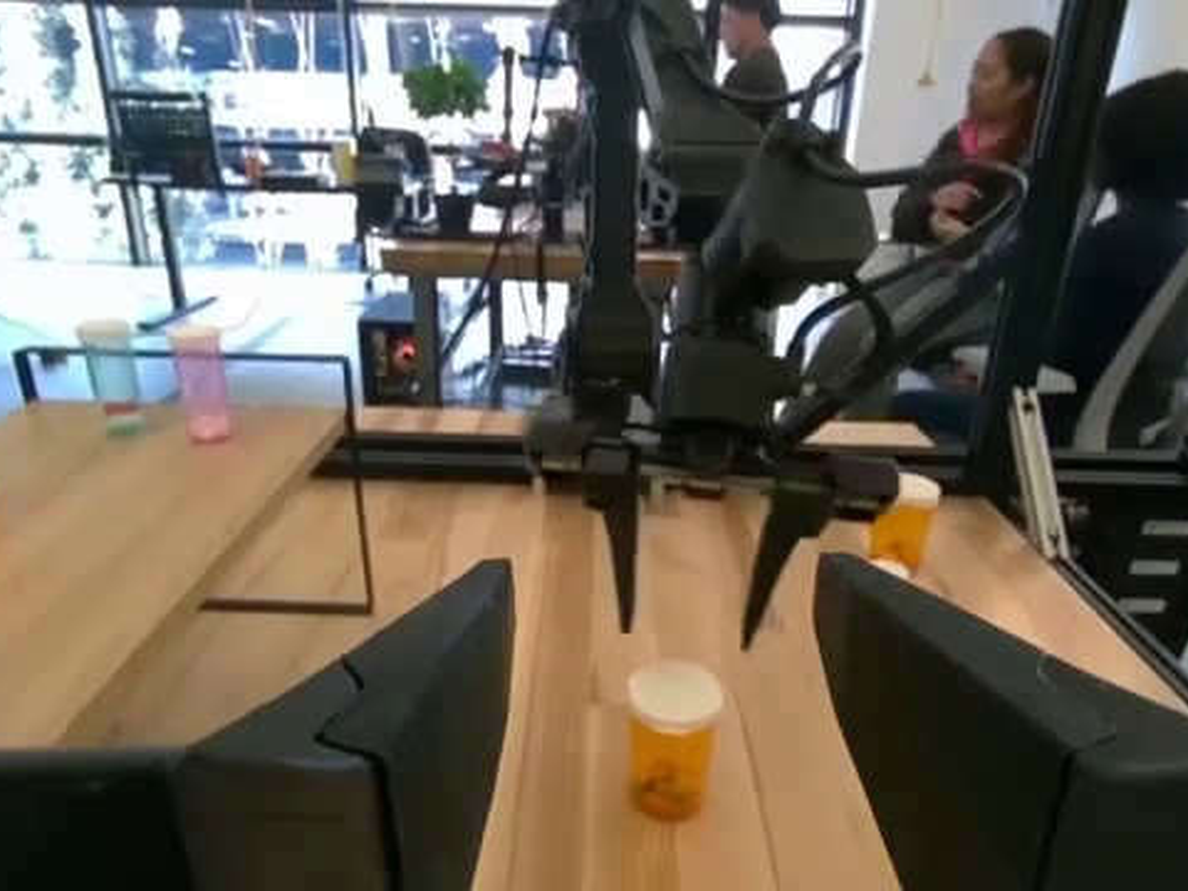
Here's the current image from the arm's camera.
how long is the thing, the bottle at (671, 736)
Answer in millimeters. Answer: around 78 mm
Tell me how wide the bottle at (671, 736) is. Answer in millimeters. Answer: around 41 mm
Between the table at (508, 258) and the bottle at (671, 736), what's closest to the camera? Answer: the bottle
